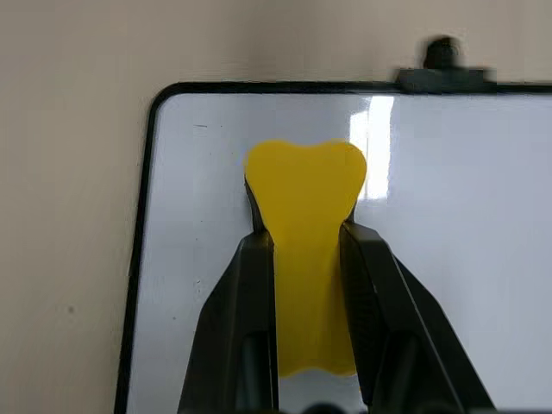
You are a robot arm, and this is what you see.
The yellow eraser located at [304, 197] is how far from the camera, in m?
0.096 m
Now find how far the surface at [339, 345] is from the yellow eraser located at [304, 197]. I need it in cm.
4.2 cm
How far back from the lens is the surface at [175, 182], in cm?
11.5 cm
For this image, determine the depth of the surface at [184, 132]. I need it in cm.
11.7 cm
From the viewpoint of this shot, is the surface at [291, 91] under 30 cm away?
yes
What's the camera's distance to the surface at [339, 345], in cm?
9.3 cm
